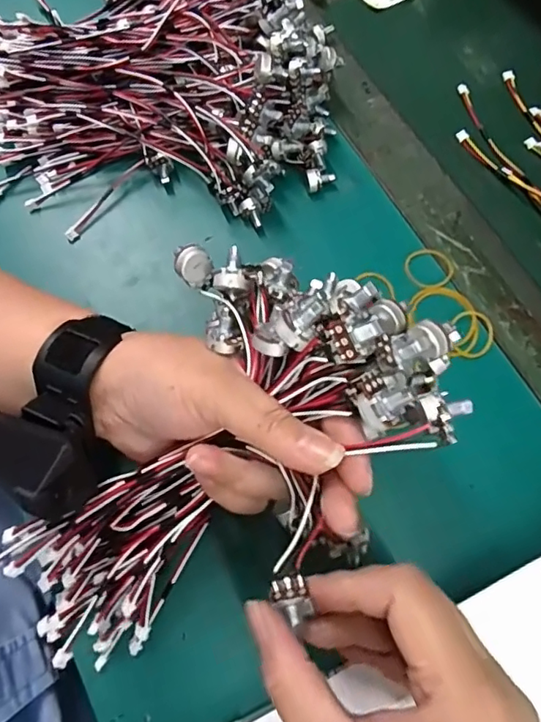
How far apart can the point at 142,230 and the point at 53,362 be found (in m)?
0.14

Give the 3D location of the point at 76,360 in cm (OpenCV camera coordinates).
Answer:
(-9.1, -0.1, 24.7)

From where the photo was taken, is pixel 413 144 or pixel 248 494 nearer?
pixel 248 494

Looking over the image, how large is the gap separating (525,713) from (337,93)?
370 millimetres

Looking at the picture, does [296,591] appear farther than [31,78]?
No

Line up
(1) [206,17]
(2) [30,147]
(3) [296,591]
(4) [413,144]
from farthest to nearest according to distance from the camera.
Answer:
(4) [413,144]
(2) [30,147]
(1) [206,17]
(3) [296,591]

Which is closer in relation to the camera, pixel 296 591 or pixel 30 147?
pixel 296 591

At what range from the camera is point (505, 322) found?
14.00 inches

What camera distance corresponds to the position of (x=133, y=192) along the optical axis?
1.225 ft

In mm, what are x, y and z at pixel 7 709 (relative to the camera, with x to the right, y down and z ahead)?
(-123, 158, 266)

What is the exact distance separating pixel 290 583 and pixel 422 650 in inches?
2.18

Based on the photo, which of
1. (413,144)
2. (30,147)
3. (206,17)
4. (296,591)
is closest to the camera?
(296,591)

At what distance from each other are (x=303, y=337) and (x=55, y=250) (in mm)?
232

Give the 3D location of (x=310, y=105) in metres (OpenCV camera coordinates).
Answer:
(0.027, -0.171, 0.338)

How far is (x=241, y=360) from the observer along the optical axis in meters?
0.24

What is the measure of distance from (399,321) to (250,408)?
7.3 cm

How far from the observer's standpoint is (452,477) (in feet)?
1.11

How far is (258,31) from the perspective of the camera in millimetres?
330

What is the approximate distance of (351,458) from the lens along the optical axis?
21.7 cm

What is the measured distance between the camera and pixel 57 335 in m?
0.26

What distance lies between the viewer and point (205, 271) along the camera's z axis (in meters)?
0.24

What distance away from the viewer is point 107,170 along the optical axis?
370 mm

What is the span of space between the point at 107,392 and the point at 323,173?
21.8cm
